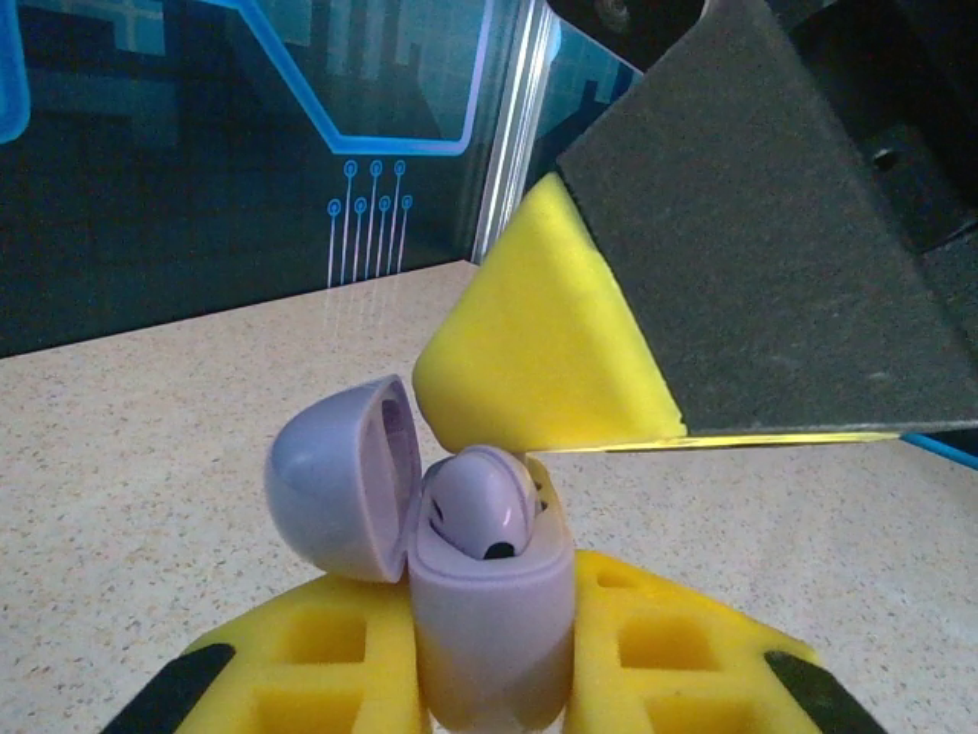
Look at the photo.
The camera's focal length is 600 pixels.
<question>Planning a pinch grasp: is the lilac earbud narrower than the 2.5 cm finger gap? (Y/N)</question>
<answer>Y</answer>
